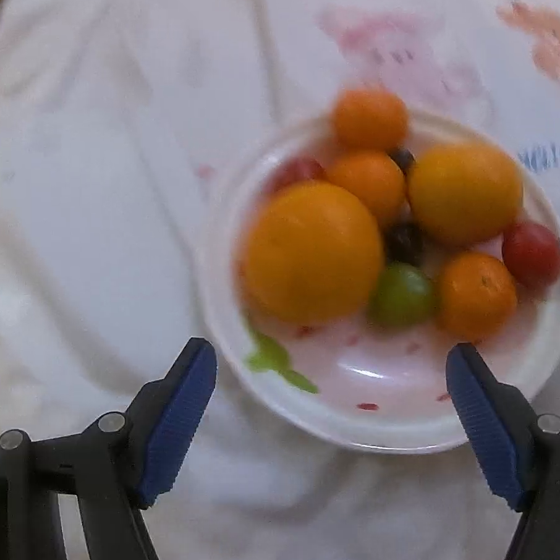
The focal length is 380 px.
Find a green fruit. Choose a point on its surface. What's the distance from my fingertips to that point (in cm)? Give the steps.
Where the fingertips would meet: pixel (329, 347), depth ≈ 13.1 cm
Green fruit: pixel (402, 295), depth ≈ 17.9 cm
Ahead = object depth - fingertip depth = 17.9 - 13.1 = 4.8 cm
Right of the fingertips ≈ 3.5 cm
Down from the fingertips ≈ -1.2 cm
Total distance = sqrt(ahead^2 + right^2 + down^2) = sqrt(4.8^2 + 3.5^2 + (-1.2)^2) = 6.1 cm
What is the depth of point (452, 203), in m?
0.176
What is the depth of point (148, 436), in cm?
6.8
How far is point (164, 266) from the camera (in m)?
0.185
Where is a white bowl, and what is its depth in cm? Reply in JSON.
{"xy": [390, 420], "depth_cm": 15.3}
